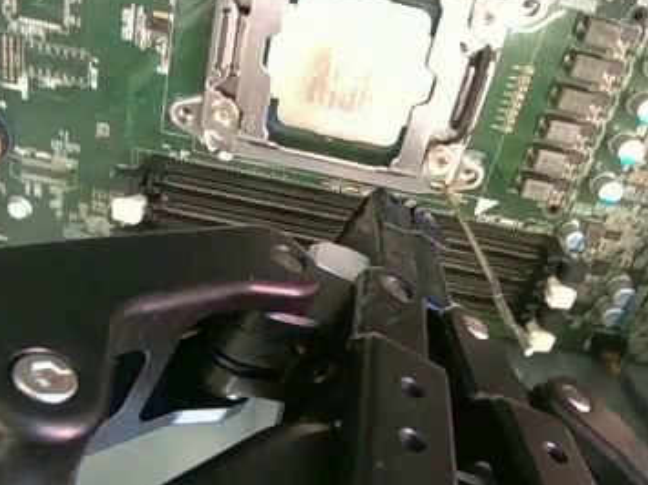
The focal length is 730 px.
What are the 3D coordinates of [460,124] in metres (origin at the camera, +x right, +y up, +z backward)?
(0.043, 0.037, -0.229)

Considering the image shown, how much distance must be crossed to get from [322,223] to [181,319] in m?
0.156

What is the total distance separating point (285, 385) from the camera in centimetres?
11.1

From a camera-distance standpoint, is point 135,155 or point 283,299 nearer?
point 283,299

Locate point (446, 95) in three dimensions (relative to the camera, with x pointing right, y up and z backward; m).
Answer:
(0.037, 0.044, -0.219)

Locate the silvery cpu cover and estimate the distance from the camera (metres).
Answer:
(238, 42), 0.214 metres

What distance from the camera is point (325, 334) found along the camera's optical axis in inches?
4.38

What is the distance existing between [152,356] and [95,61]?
0.156 metres

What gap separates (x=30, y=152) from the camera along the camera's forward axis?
0.787ft

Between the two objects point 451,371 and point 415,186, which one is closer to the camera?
point 451,371

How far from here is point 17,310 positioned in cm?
7.6

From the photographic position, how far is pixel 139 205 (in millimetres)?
231

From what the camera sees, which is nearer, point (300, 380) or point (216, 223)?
point (300, 380)

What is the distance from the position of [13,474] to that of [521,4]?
190 millimetres

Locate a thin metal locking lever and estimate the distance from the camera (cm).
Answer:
(484, 272), 25.4 cm

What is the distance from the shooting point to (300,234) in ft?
0.826

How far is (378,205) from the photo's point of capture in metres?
0.156

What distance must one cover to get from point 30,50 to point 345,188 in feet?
0.348

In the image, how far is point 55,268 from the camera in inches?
3.32
